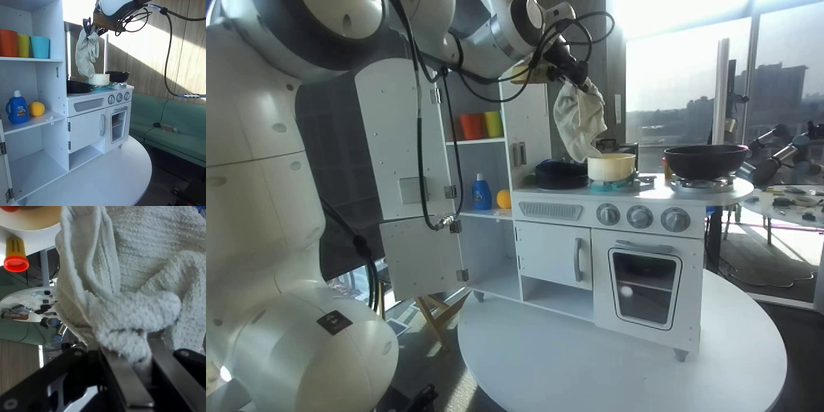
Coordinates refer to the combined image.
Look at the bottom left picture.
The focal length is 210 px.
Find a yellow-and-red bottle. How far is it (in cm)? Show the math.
Location: (16, 254)
Opposite edges: (15, 272), (19, 238)
Size in pixels = √((19 - 15)² + (272 - 238)²) = 34 px
True size ≈ 7.0 cm
Depth = focal length · true size / size in pixels = 210 · 7.0 / 34 = 43.2 cm
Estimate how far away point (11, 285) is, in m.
2.36
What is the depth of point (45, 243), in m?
0.46
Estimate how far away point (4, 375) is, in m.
2.87
